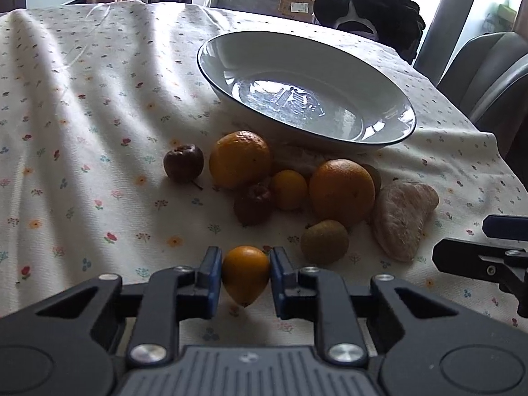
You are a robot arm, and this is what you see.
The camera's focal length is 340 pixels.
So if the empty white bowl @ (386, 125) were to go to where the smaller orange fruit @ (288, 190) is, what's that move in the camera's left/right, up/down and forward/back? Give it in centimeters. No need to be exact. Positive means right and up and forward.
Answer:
(-11, -5, -9)
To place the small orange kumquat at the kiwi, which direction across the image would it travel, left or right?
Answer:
right
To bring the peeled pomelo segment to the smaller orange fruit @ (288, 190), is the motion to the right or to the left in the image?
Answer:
left
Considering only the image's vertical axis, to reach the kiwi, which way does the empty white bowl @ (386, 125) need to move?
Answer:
down
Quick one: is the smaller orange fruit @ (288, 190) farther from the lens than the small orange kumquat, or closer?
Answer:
farther
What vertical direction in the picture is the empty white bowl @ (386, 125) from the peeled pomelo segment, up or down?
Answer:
up
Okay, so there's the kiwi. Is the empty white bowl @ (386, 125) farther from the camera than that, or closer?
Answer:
farther
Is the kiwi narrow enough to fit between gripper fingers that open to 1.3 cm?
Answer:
No
